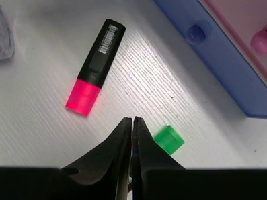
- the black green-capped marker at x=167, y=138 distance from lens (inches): 10.9
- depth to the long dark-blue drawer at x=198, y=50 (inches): 11.4
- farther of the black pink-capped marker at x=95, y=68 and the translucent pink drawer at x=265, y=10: black pink-capped marker
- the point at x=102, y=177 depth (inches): 2.7
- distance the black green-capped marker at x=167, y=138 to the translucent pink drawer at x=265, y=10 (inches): 6.1
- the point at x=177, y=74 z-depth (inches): 11.6
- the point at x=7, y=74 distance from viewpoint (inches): 11.0
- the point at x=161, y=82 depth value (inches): 11.5
